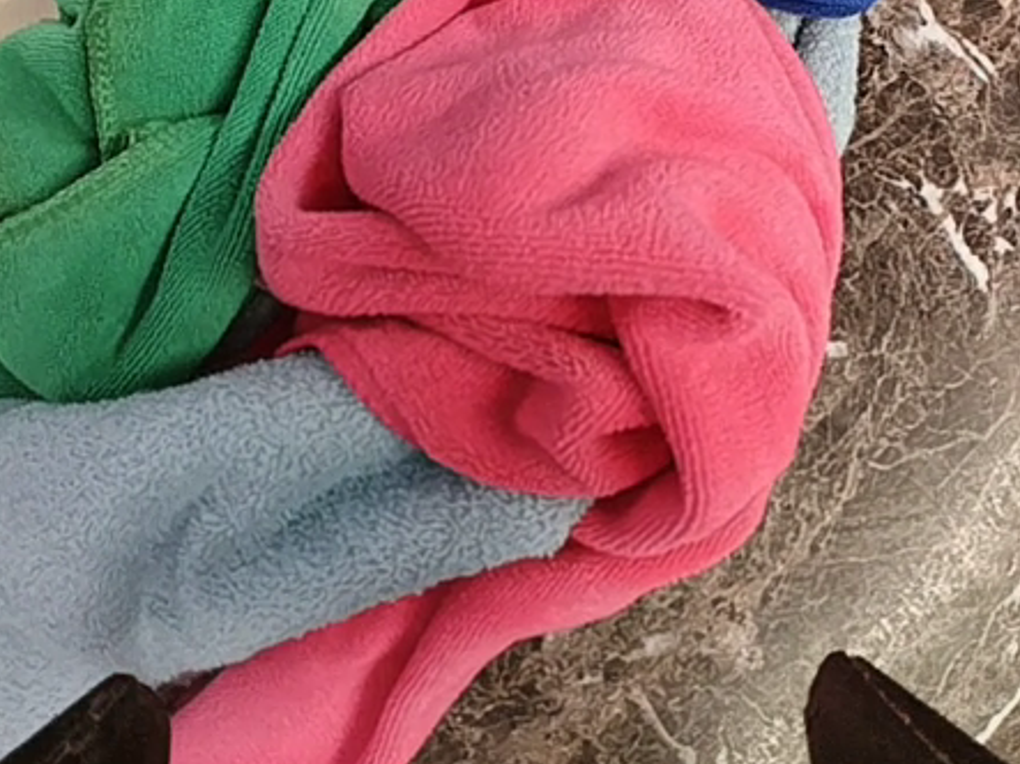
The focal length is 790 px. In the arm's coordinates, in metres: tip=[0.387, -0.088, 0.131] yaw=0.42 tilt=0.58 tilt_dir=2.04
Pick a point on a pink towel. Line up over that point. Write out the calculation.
Pink towel: at (549, 215)
Spot straight below the gripper: (500, 609)
Error right in the picture ≈ 0.011 m
Error up in the picture ≈ 0.073 m
Picture right, in the arm's axes = (cos(yaw), sin(yaw)) = (cos(0.42), sin(0.42)) = (0.913, 0.408)
Picture up, in the arm's axes = (-sin(yaw), cos(yaw)) = (-0.408, 0.913)
Move = error right · picture right + error up · picture up = 0.011 · (0.913, 0.408) + 0.073 · (-0.408, 0.913) = (-0.020, 0.071) m
Target = tip + move = (0.387, -0.088) + (-0.020, 0.071) = (0.367, -0.017) m
Length of the move = √((-0.020)² + 0.071²) = 0.074 m
Lined up before moving (within 0.02 m)? 0.074 ≥ 0.02, so no
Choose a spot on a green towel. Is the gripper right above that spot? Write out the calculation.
Green towel: at (54, 254)
Spot straight below the gripper: (500, 609)
Error right in the picture ≈ -0.102 m
Error up in the picture ≈ 0.080 m
Picture right, in the arm's axes = (cos(yaw), sin(yaw)) = (cos(0.42), sin(0.42)) = (0.913, 0.408)
Picture up, in the arm's axes = (-sin(yaw), cos(yaw)) = (-0.408, 0.913)
Move = error right · picture right + error up · picture up = -0.102 · (0.913, 0.408) + 0.080 · (-0.408, 0.913) = (-0.126, 0.031) m
Target = tip + move = (0.387, -0.088) + (-0.126, 0.031) = (0.261, -0.057) m
Length of the move = √((-0.126)² + 0.031²) = 0.130 m
Lined up (within 0.02 m)? 0.130 ≥ 0.02, so no
